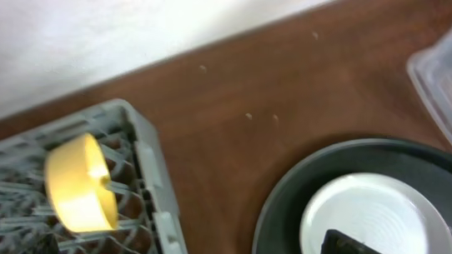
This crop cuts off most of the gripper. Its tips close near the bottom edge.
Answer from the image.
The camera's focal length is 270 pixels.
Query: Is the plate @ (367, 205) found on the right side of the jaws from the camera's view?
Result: yes
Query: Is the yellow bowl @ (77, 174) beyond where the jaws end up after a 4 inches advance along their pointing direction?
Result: yes
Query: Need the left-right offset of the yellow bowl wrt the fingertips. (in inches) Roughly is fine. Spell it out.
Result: five inches left
